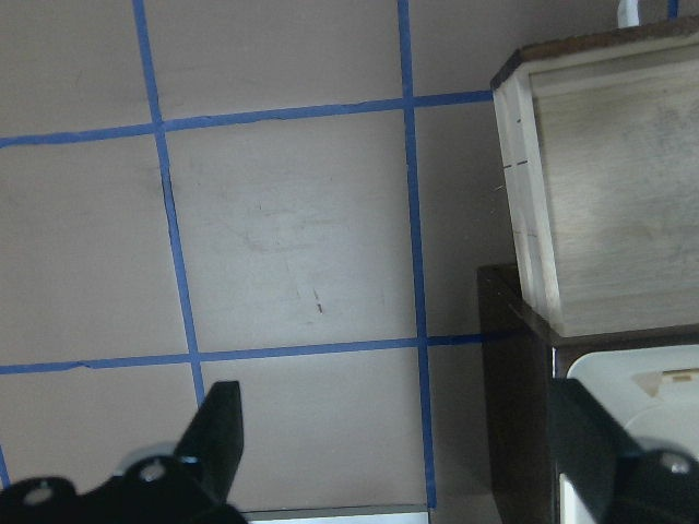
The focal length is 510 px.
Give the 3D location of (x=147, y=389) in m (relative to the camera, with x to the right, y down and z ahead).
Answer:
(-0.226, 0.139, 0.549)

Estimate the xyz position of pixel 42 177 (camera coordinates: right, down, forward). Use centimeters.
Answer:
(-31.3, -8.2, 50.4)

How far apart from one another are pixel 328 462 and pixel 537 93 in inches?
16.85

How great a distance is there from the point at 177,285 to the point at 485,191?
0.323m

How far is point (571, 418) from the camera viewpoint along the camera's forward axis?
127 millimetres

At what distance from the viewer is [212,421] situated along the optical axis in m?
0.119

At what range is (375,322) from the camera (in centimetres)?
52.5

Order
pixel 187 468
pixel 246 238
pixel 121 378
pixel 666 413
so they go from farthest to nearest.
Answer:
pixel 121 378, pixel 246 238, pixel 666 413, pixel 187 468

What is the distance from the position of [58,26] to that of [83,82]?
53mm

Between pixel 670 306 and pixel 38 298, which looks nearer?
pixel 670 306

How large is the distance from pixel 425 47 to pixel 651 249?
0.853 feet

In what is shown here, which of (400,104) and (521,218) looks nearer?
(521,218)

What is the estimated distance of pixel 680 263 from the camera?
373 mm

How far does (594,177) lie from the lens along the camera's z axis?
0.370 m

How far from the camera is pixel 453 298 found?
51.6cm

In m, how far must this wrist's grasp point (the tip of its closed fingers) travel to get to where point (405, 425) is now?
0.414

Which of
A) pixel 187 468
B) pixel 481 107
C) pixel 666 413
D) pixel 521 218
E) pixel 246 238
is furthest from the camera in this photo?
pixel 246 238

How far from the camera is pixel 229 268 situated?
51.8cm

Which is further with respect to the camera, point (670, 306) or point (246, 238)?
point (246, 238)

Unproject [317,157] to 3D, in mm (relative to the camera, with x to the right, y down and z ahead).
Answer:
(-40, -99, 492)

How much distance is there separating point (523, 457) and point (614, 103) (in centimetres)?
27.2

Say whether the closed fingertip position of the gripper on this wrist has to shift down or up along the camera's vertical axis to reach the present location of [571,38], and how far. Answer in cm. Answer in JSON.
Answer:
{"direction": "up", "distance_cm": 16.8}

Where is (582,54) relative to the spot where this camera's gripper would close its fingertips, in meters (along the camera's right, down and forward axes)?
(0.120, -0.160, 0.139)

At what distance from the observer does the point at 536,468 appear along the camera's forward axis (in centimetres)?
35.5

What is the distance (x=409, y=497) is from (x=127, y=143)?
474 millimetres

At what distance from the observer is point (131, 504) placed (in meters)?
0.089

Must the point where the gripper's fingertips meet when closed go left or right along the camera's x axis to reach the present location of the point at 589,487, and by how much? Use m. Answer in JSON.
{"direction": "right", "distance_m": 0.042}
